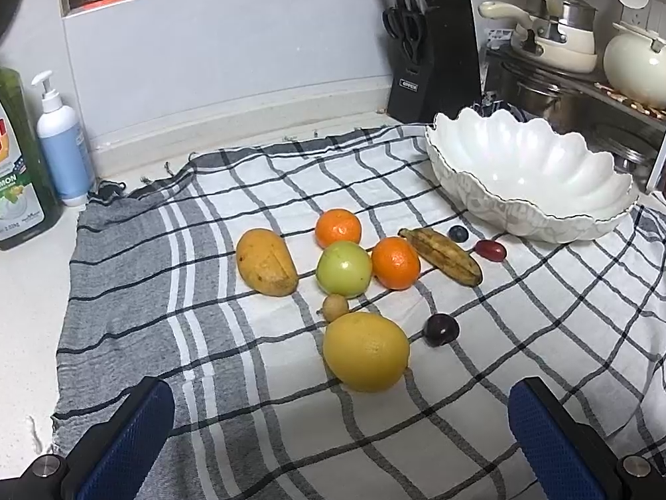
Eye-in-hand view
the orange near (395, 260) width (millimeters) ... 46
camera-to-black knife block near (443, 83) distance (millimeters) ... 607
estimated depth of the banana near (432, 246) (millimeters) ... 383
